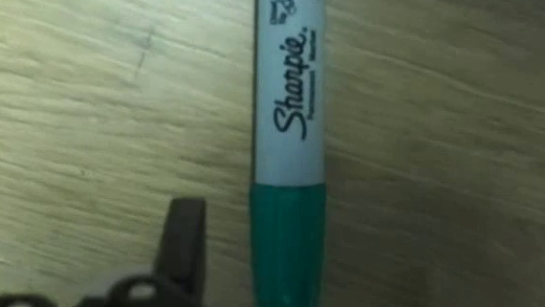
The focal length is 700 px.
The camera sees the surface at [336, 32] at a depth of 0.229 m.
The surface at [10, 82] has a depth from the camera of 0.223 m.
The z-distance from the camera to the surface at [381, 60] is 0.233 m.
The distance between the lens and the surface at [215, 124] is 0.231 m.
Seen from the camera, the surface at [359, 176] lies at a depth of 0.239 m.
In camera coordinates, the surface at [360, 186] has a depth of 0.240 m.
